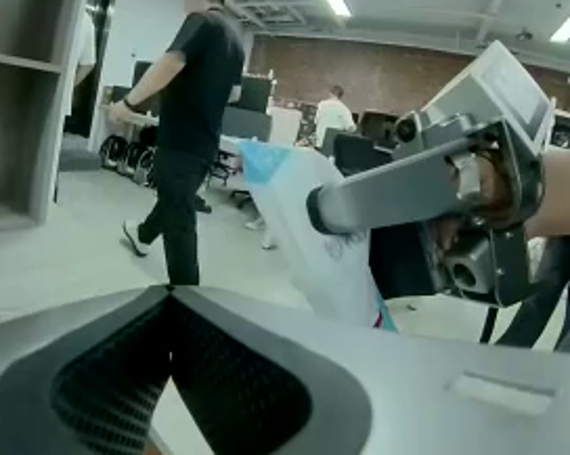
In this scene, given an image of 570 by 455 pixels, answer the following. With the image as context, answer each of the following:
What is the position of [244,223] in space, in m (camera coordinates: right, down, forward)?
(-0.370, -0.033, 3.007)

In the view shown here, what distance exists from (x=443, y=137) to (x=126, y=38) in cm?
402.5

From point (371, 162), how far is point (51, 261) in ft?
5.018

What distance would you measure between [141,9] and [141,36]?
0.359m

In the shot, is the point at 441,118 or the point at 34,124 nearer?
the point at 441,118

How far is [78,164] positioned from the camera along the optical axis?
9.205 feet

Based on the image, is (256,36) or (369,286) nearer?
(369,286)

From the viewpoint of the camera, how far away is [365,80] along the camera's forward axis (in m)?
4.627

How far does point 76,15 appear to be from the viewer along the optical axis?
0.347 metres

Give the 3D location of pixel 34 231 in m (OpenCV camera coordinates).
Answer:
(-0.392, 0.029, 0.414)

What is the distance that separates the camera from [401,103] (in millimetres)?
4616

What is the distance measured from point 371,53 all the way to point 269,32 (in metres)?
1.637

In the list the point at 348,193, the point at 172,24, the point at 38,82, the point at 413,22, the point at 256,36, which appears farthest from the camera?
the point at 256,36

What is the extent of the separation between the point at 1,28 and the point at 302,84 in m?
4.937

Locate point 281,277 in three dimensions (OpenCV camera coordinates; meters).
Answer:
(-0.016, 0.331, 2.208)

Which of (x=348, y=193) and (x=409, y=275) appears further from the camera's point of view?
(x=409, y=275)

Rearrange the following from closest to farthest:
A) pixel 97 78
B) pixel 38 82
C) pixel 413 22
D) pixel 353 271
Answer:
1. pixel 353 271
2. pixel 38 82
3. pixel 97 78
4. pixel 413 22

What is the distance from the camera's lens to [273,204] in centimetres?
16.5

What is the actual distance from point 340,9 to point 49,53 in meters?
3.998

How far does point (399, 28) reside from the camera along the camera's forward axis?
4.399 meters

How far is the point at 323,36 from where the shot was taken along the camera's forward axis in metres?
4.511

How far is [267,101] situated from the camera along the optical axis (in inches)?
95.61

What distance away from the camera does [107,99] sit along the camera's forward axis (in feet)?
9.938
